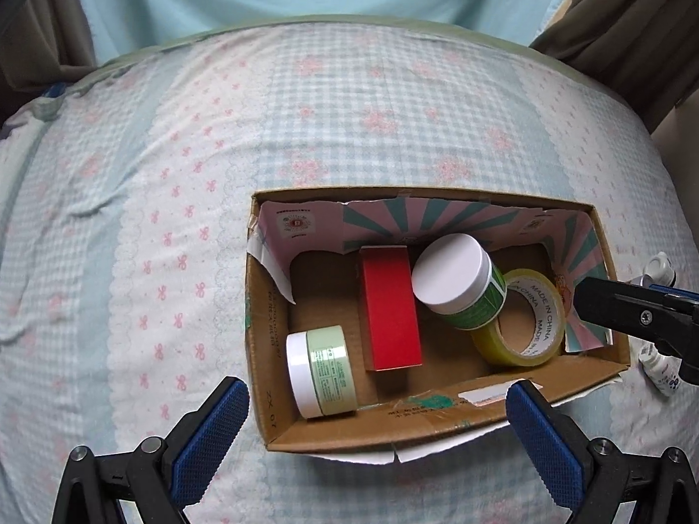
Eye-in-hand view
the white-lidded jar seen at <457, 280> measured width: 8.4cm
nearest pick (the white-lidded jar seen at <457, 280>, the yellow tape roll): the white-lidded jar
camera depth of the red box: 24.0cm
